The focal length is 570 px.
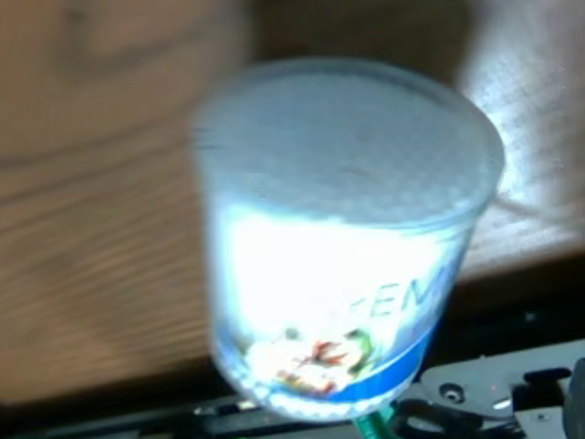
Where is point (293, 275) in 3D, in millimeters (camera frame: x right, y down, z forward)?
(0, 13, 136)

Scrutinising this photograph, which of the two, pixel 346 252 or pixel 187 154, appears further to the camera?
pixel 187 154

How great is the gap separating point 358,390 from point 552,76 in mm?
107

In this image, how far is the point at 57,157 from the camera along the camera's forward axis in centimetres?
23.2

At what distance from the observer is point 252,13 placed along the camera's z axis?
17.7 centimetres

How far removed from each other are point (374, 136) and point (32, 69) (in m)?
0.137

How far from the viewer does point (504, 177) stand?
7.61 inches

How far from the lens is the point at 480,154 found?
0.150m

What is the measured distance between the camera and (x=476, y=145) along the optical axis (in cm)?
15.3

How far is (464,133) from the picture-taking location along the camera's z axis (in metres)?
0.155

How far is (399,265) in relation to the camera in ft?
0.429

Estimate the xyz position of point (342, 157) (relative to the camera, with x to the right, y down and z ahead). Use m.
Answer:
(0.012, -0.015, 0.141)

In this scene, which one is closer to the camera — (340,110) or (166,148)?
(340,110)

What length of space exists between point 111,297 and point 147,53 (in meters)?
0.135

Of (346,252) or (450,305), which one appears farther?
(450,305)

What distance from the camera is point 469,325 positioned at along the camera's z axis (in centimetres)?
22.8

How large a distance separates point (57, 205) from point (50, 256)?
0.117 ft

